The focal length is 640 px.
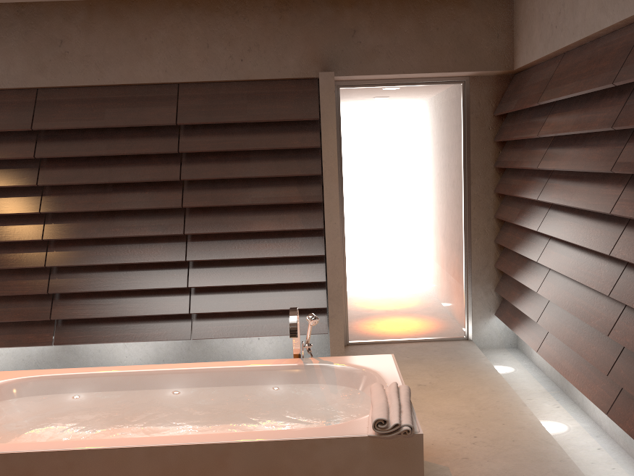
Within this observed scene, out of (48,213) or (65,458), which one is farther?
(48,213)

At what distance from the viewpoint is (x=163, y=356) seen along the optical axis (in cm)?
481

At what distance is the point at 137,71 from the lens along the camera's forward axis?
14.6 feet

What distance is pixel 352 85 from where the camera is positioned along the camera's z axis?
4736mm

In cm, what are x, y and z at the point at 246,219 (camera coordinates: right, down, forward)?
(-50, -13, 455)

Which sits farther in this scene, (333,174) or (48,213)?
(48,213)

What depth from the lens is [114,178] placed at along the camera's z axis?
4.48m

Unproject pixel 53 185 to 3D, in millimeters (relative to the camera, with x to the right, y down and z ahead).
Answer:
(-1818, -364, 4491)

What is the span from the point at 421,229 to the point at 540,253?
1162 millimetres

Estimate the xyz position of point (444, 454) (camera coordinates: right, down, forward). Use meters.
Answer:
(0.62, 1.05, 3.08)

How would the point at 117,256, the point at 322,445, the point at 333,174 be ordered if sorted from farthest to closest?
1. the point at 117,256
2. the point at 333,174
3. the point at 322,445

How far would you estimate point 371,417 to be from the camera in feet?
7.27

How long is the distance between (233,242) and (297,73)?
126 cm

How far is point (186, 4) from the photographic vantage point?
14.4 feet

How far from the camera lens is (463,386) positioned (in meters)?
3.97

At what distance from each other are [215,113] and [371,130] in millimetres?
1157

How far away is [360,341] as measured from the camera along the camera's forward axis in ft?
16.3

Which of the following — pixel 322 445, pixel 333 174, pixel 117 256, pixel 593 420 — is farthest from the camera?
pixel 117 256

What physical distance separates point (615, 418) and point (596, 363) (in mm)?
287

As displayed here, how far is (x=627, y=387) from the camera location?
108 inches

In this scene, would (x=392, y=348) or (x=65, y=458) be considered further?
(x=392, y=348)

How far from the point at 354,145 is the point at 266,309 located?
1.38m

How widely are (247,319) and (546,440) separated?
7.39 ft
